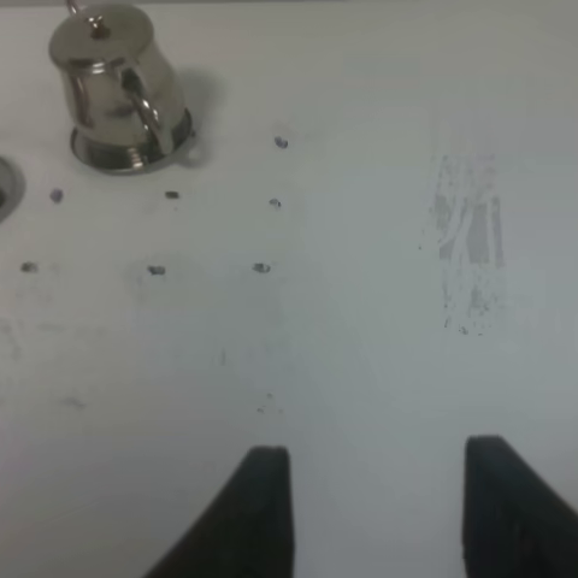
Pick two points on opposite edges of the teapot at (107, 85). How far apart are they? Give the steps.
Real span: about 7.7 cm
Endpoints: (65, 95), (172, 70)
Span in pixels = sqrt((172 - 65)^2 + (95 - 70)^2) = 110 px
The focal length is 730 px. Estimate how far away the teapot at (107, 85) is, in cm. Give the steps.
Depth = focal length * real span / span in pixels = 730 * 7.7 / 110 = 51.1 cm
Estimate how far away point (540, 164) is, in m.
0.536
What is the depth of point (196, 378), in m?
0.434
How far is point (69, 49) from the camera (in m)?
0.499
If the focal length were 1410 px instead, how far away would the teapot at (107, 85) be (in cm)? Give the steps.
Depth = focal length * real span / span in pixels = 1410 * 7.7 / 110 = 98.7 cm
